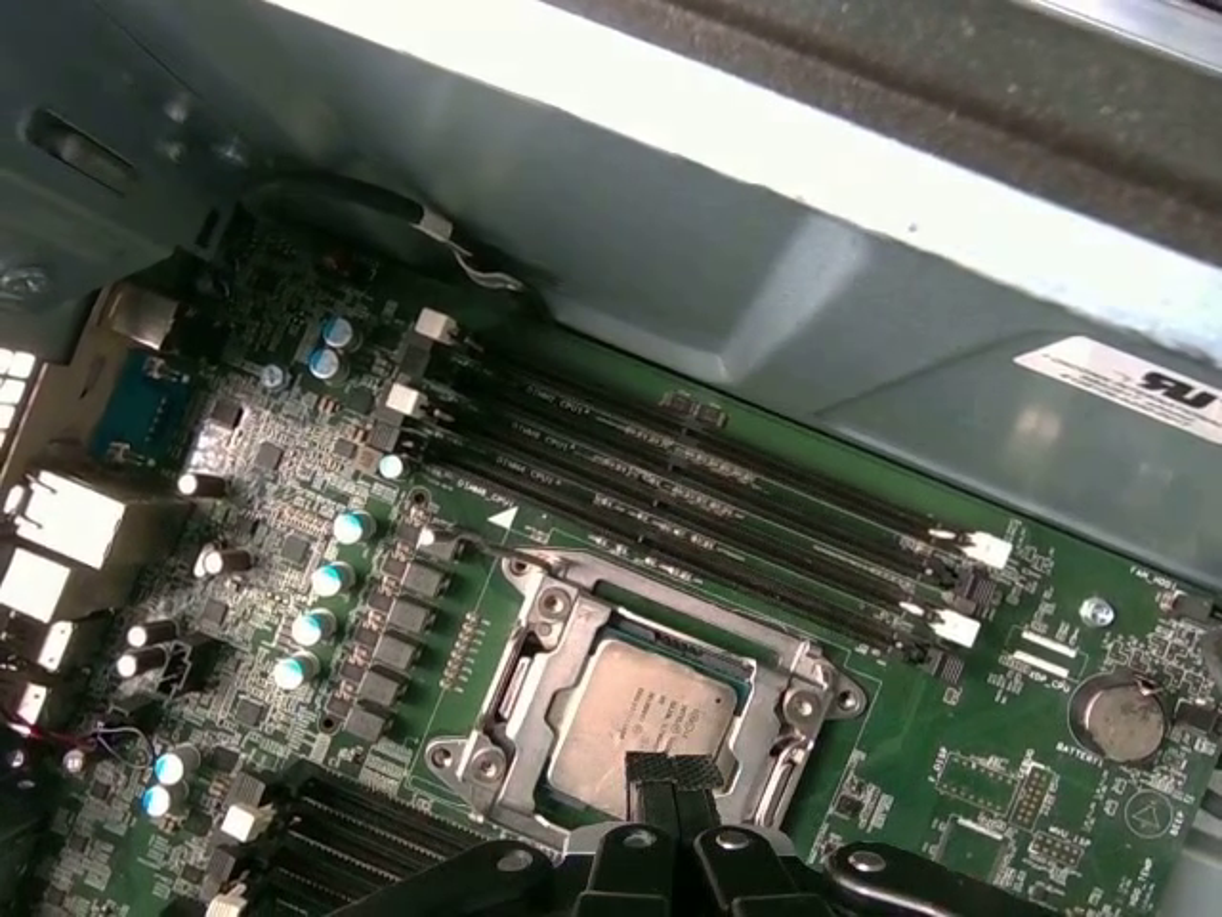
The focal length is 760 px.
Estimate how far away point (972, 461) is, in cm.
16.7
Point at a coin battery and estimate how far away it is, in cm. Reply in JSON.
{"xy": [1117, 713], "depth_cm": 19.1}
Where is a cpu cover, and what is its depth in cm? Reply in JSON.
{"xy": [520, 669], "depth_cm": 19.7}
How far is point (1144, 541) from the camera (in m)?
0.178
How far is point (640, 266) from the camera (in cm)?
13.8
